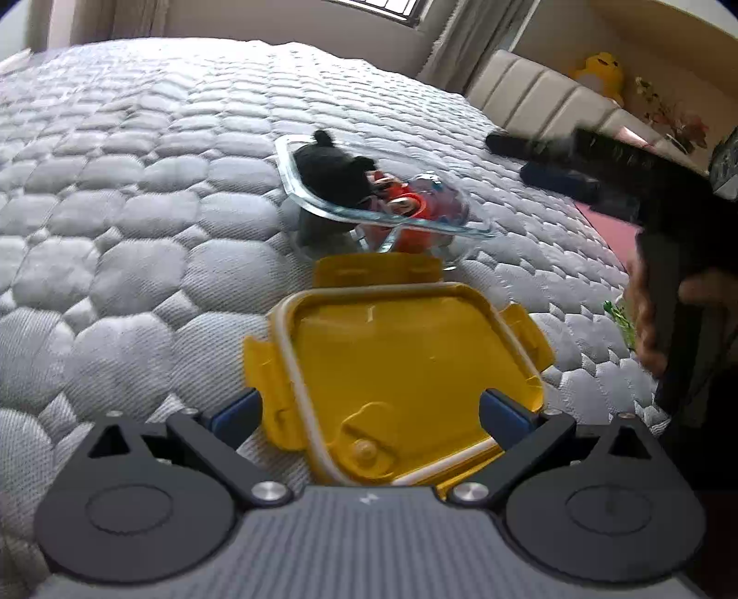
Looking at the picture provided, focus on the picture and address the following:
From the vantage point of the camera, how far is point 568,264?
44.8 centimetres

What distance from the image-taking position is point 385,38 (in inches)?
63.89

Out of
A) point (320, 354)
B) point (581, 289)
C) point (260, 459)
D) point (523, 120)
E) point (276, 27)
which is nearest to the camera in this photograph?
point (260, 459)

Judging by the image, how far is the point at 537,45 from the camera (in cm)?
108.9

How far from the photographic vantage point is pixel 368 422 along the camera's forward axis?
0.178m

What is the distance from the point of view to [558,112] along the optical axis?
0.893 metres

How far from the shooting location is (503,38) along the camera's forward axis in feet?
4.973

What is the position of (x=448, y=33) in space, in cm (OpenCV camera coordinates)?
(47.8, -168.3, 153.5)

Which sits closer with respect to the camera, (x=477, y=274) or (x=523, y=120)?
(x=477, y=274)

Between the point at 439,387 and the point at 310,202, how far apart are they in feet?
0.479

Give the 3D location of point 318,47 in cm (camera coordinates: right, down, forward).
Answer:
(-30.2, -157.6, 159.1)

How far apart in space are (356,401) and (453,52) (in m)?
2.260

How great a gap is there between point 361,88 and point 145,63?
1.815ft

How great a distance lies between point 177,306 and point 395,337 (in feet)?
0.471

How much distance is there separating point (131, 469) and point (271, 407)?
106mm

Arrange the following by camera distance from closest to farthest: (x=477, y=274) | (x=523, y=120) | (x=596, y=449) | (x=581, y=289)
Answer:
(x=596, y=449)
(x=477, y=274)
(x=581, y=289)
(x=523, y=120)

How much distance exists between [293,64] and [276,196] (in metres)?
0.712

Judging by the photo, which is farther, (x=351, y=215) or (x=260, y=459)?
(x=351, y=215)

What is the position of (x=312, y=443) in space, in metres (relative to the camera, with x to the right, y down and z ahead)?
(-0.029, 0.066, 0.161)

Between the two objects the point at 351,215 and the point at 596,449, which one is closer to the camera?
the point at 596,449

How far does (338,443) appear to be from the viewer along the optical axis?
16.5 centimetres

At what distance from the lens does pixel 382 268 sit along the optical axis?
25.6 centimetres

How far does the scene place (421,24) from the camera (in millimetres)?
1581
